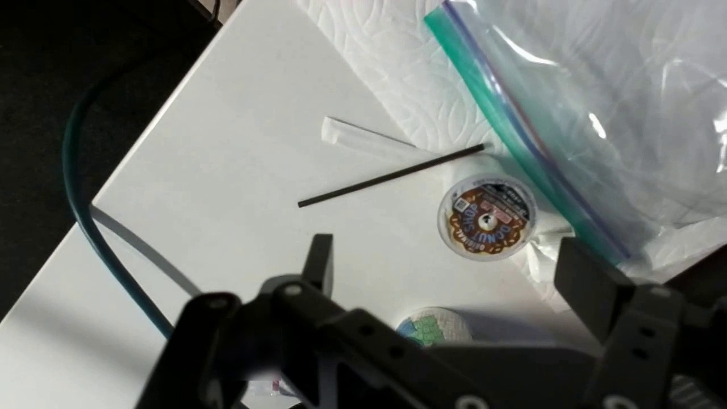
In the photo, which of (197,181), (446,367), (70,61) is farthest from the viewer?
(70,61)

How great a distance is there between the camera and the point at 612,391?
0.072 m

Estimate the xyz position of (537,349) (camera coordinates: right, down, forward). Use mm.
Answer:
(39, 33, 96)

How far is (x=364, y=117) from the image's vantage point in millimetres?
237

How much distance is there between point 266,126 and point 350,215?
0.248ft

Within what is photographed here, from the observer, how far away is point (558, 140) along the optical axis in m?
0.229

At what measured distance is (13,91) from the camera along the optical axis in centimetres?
125.1

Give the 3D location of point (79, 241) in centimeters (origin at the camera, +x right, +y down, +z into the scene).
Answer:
(-20.8, 2.6, 30.1)

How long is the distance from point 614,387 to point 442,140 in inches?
7.03

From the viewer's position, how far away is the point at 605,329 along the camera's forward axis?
5.07 inches

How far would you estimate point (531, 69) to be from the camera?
0.213 metres

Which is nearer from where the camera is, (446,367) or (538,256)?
(446,367)

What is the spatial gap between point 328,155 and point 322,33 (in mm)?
68

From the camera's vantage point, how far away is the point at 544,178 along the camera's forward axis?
22.3 cm

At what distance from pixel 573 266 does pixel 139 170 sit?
0.832 feet

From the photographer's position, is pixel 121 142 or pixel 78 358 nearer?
pixel 78 358

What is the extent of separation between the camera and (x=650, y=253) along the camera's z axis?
0.856ft

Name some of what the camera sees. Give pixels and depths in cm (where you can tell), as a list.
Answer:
- white container [488, 217]: 20.8 cm
- clear zip bag [613, 102]
- dark stirrer [392, 175]: 25.0 cm
